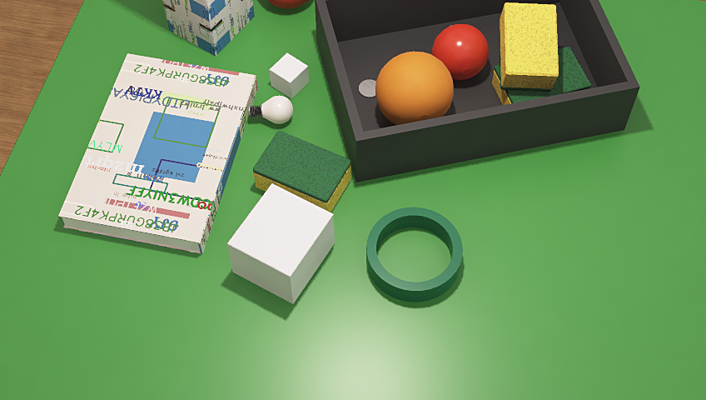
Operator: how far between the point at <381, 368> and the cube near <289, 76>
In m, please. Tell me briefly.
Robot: Roughly 0.345 meters.
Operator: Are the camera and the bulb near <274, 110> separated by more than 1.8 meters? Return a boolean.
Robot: False
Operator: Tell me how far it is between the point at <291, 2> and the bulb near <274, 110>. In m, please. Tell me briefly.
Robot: 0.154 meters
